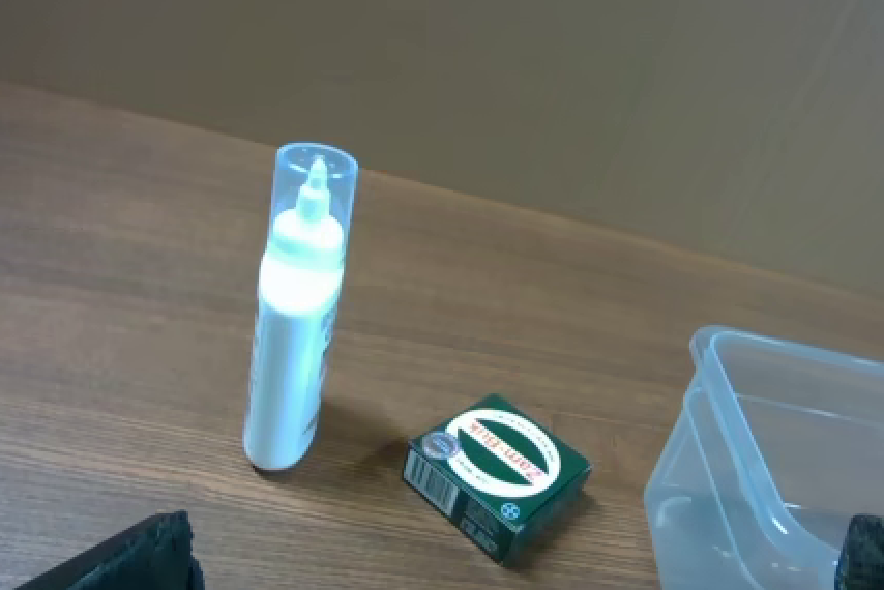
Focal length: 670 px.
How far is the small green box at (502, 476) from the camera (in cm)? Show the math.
Actual span ≈ 6.6 cm
Edges: (444, 423), (551, 520)
Span in the image = √((551 - 444)² + (520 - 423)²) = 144 px
Distance from the camera = focal length × actual span / span in the image = 670 × 6.6 / 144 = 30.7 cm
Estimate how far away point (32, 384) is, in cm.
30.0
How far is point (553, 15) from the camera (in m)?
0.53
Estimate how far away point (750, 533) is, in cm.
23.6
